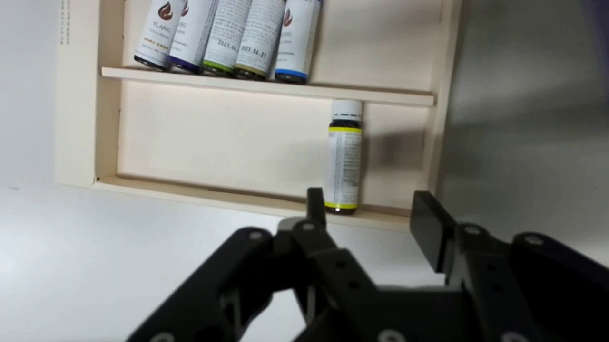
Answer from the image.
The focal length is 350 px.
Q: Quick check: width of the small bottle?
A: Approximately 2.4 cm
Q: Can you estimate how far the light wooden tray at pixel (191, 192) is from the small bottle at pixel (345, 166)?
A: Approximately 12.1 cm
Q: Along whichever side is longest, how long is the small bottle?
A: Approximately 8.2 cm
